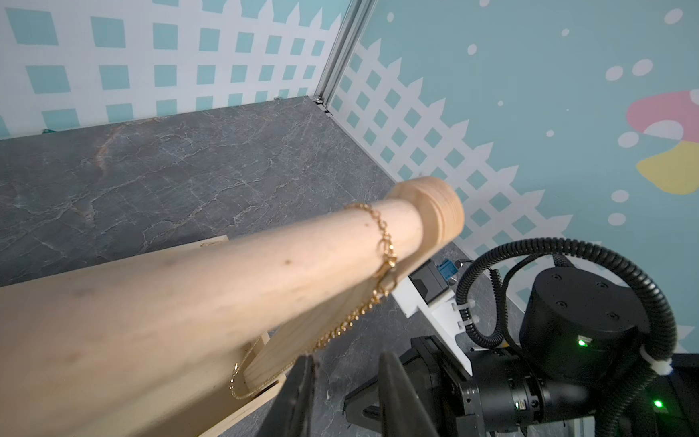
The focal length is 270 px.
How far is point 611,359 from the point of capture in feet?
0.61

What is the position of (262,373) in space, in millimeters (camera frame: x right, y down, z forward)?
(-69, 114, 209)

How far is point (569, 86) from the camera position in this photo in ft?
1.41

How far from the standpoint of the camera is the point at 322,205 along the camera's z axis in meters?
0.43

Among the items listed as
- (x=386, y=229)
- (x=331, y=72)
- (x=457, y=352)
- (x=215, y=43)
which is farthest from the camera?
(x=331, y=72)

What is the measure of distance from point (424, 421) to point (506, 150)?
541mm

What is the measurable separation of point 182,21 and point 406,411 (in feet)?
1.49

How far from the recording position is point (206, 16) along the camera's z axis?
35.7 cm

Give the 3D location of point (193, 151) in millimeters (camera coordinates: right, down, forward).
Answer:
(-217, -87, 366)

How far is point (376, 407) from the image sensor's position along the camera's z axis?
0.802ft

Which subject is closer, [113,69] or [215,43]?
[113,69]

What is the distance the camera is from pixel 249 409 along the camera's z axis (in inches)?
8.00

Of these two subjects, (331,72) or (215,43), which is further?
(331,72)

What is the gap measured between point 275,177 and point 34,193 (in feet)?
0.83

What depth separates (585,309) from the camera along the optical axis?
0.19m

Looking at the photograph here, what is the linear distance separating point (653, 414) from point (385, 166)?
54.8 cm

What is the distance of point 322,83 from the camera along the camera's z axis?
64.3cm

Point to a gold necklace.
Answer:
(386, 240)
